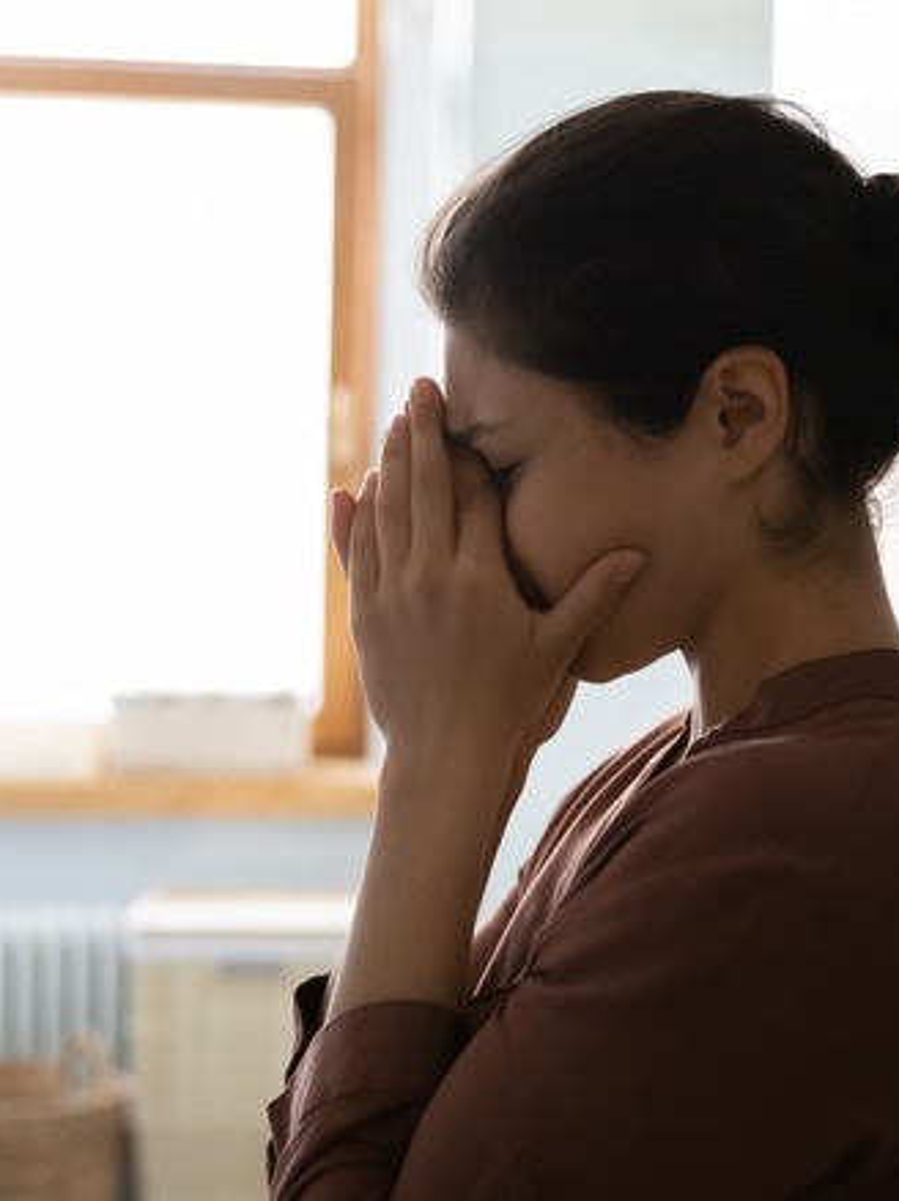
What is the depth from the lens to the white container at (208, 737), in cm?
390.2
